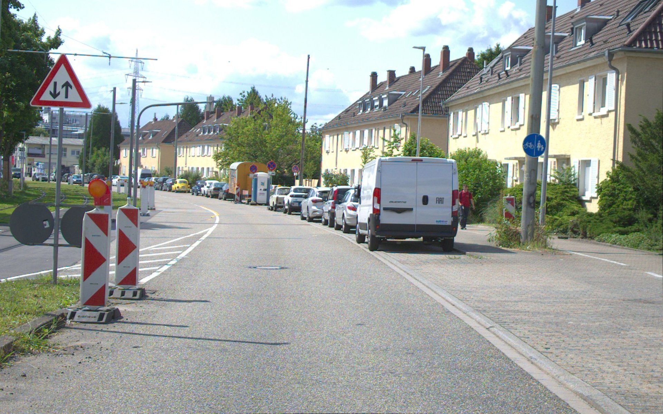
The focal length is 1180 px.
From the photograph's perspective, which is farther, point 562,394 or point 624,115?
point 624,115

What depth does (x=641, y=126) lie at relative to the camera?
35.5 m

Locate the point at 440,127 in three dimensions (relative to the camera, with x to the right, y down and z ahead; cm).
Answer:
(714, -482, 7629)

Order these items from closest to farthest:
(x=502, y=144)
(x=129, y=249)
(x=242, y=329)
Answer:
(x=242, y=329) → (x=129, y=249) → (x=502, y=144)

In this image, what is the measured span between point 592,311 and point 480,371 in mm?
5703

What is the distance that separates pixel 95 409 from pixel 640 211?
94.0 feet

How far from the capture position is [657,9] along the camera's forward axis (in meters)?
40.6

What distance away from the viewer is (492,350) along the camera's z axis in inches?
441

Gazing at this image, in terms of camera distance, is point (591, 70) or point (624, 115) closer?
point (624, 115)

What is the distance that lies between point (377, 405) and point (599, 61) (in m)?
35.1

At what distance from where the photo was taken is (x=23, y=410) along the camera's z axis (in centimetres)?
791

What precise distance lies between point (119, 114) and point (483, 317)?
489cm

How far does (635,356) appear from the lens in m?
11.0

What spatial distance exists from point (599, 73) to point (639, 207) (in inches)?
349

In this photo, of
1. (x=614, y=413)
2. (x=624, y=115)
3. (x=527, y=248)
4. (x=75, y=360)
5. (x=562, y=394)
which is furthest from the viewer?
(x=624, y=115)

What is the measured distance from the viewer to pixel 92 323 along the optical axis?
12.6 metres

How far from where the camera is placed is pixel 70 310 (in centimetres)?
1330

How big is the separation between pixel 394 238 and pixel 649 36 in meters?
14.9

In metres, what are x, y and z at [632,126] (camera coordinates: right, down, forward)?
(9.88, -2.47, 38.59)

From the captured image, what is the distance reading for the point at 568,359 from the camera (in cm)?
1078

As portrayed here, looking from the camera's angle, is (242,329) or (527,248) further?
(527,248)

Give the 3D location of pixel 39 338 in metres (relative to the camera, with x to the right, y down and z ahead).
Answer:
(-2.61, 1.21, 10.64)

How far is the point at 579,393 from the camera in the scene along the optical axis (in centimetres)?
886
